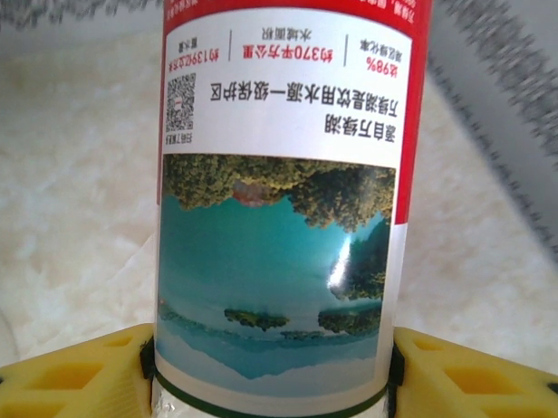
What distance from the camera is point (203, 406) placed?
0.07 m

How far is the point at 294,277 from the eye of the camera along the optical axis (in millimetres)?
63

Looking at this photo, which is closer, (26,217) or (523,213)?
(26,217)

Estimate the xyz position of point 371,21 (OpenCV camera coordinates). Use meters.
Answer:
(0.017, -0.034, 0.064)

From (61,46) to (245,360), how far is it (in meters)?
0.48

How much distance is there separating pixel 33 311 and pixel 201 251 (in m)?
0.35

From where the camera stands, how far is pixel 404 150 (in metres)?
0.07

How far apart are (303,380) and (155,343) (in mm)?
36

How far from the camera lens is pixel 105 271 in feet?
1.15

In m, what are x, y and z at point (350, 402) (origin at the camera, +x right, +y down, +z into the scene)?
(0.014, 0.038, 0.070)

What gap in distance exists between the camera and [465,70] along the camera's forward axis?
0.60 metres

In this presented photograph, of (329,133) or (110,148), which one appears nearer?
(329,133)

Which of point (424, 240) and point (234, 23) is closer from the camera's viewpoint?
point (234, 23)

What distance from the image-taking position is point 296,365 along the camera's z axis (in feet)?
0.21

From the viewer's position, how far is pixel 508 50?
0.54 metres

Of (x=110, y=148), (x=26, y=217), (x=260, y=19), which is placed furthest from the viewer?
(x=110, y=148)

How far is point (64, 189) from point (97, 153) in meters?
0.05

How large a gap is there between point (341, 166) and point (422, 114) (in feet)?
1.79

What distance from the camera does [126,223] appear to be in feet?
1.22

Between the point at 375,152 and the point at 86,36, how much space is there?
47.0 centimetres

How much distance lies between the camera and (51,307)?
327 millimetres

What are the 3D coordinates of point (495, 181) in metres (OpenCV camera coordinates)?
(0.330, -0.042, 0.546)

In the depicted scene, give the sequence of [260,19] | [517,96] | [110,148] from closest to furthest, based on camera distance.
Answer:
[260,19], [110,148], [517,96]
